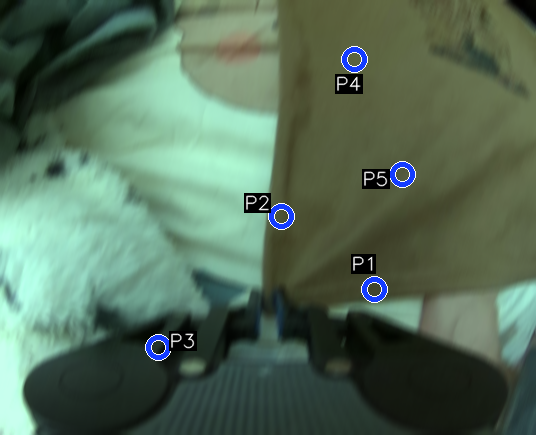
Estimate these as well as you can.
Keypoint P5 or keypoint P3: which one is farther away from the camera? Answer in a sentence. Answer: Given keypoint P5 and keypoint P3, the farther one from the lens is keypoint P5.
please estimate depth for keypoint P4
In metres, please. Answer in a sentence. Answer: Looking through the camera, keypoint P4 is about 0.139 m away.
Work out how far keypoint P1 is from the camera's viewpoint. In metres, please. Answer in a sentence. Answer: The estimated depth of keypoint P1 from the camera is 0.147 m.
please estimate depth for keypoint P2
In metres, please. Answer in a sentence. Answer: The distance between the camera and keypoint P2 comes out to 0.145 m.
